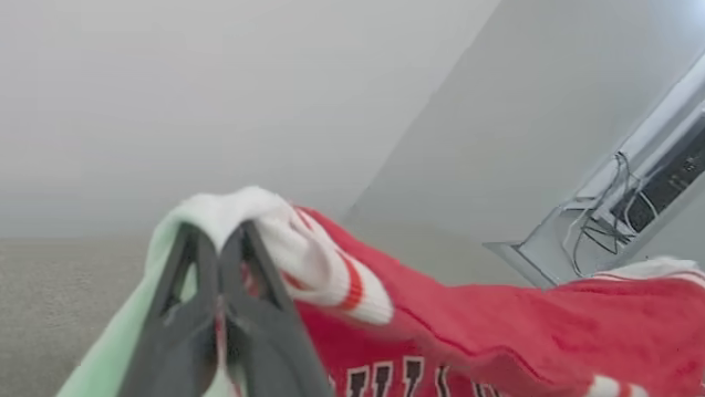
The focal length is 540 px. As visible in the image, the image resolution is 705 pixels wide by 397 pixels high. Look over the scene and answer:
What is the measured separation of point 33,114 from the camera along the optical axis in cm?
37.9

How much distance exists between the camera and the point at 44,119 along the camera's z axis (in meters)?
0.39

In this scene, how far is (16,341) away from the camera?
28.2cm

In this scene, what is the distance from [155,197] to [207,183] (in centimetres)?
6.0

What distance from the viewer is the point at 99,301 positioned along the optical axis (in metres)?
0.33

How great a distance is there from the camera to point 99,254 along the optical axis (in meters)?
0.36

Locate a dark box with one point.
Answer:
(675, 167)

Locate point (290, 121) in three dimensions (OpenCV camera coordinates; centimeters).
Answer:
(-6.5, -8.3, 58.0)

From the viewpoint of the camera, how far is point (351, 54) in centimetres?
57.8

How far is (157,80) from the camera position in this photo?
0.44m

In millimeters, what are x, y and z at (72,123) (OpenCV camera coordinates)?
(-228, -61, 409)

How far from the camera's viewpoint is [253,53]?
48.9cm

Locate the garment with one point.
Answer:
(511, 341)
